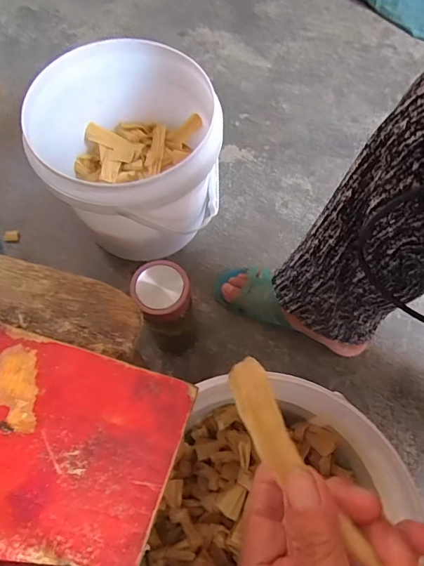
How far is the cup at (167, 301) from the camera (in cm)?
57.8
